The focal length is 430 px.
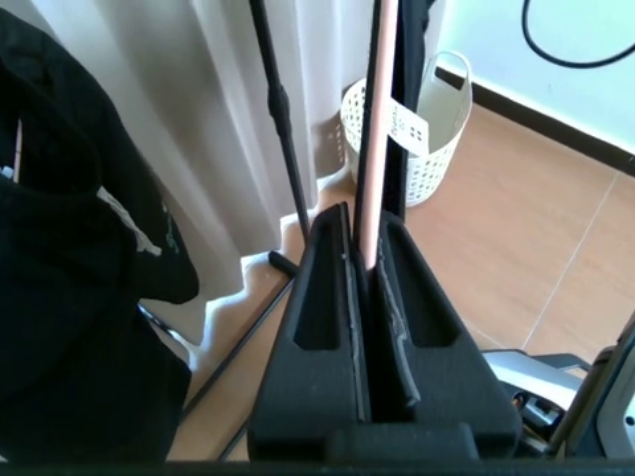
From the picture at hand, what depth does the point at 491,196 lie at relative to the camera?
152.0cm

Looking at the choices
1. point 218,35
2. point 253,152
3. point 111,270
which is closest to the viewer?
point 111,270

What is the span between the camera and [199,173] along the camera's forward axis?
97.0 centimetres

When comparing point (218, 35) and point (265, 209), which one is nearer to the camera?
point (218, 35)

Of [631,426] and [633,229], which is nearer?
[631,426]

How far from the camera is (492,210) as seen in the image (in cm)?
149.4

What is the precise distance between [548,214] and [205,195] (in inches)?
45.26

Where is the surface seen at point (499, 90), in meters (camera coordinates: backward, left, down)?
(-1.603, -0.685, -0.557)

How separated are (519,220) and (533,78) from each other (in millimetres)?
499

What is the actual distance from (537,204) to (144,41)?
1.342m

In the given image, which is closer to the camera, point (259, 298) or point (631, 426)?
point (631, 426)

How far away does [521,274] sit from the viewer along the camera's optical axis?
137.4 centimetres

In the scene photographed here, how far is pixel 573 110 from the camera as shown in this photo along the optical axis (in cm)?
145.9

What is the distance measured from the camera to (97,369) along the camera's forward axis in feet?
1.373

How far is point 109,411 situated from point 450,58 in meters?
1.330

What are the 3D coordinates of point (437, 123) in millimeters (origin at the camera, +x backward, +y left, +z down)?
(-1462, -408, -392)

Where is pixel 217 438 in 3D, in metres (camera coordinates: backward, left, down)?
(-1.208, 0.283, 0.567)

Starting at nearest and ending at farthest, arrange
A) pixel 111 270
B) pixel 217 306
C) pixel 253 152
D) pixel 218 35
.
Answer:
pixel 111 270, pixel 218 35, pixel 253 152, pixel 217 306

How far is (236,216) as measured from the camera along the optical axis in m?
1.176

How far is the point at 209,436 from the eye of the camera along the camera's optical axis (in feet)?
3.976

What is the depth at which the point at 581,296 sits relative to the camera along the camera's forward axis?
1319 mm

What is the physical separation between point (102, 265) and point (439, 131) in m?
1.281

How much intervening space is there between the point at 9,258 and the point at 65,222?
0.066 meters
